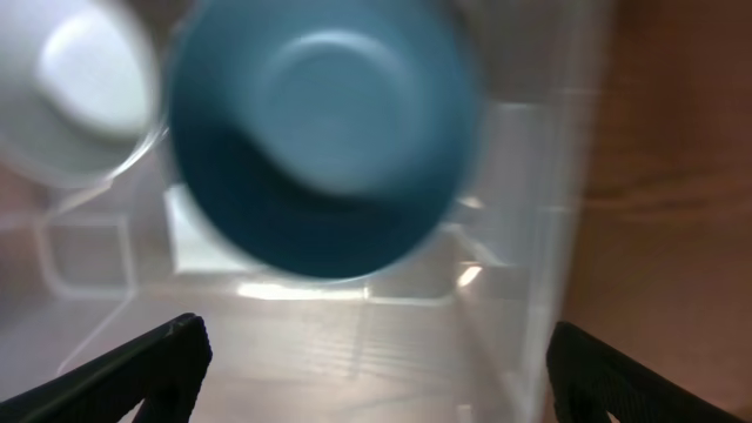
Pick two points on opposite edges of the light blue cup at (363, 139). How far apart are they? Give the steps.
Physical size ~ 16.8 cm
Edge pixels: (173, 139), (477, 139)
Apparent size = 477 - 173 = 304 px
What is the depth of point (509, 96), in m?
0.28
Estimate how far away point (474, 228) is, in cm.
31.1
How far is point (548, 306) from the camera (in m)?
0.33
